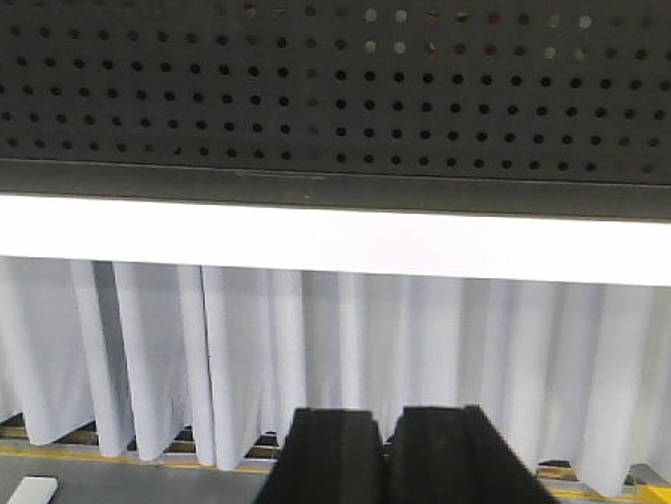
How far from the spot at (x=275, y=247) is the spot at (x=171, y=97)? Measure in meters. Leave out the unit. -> 0.10
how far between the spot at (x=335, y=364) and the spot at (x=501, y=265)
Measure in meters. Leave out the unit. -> 0.95
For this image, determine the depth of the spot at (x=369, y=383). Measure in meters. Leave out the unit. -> 1.34
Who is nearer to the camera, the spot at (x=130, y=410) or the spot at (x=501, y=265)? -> spot at (x=501, y=265)
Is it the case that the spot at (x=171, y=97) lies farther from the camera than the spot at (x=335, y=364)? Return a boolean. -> false
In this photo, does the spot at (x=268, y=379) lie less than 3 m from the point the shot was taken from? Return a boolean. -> true
